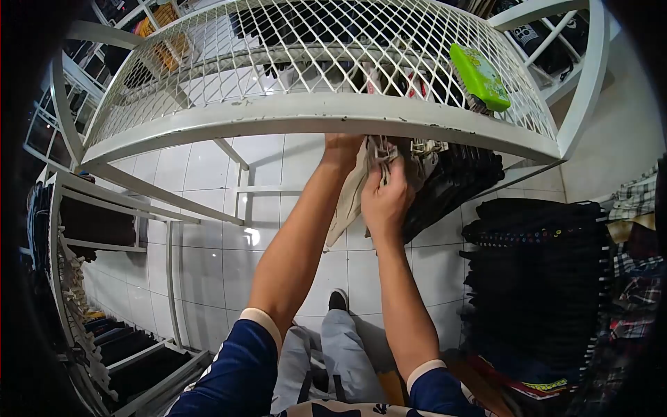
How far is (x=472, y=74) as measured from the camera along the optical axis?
6.95 inches

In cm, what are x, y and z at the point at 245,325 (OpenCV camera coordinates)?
(-12.6, 15.0, 21.9)

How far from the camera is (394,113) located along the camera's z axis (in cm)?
19.5

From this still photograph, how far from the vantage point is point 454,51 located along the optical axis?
0.642 feet

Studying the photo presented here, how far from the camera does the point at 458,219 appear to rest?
4.306ft

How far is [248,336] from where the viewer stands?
8.07 inches

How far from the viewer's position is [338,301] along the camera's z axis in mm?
1165

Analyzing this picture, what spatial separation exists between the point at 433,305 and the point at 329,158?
135.0cm

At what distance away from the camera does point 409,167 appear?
0.42m

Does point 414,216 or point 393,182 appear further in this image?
point 414,216

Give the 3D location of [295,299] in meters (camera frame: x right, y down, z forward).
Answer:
(-0.074, 0.135, 0.287)

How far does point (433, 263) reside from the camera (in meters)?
1.25

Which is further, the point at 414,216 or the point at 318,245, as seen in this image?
the point at 414,216

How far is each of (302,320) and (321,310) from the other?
0.730ft

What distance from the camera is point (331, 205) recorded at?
0.31 m

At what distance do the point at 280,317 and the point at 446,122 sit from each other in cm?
32.1

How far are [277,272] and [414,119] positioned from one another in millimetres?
251

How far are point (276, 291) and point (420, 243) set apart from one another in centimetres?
114.6

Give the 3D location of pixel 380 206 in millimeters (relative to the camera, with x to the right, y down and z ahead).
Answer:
(51, -2, 307)

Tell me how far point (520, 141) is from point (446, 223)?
3.894ft
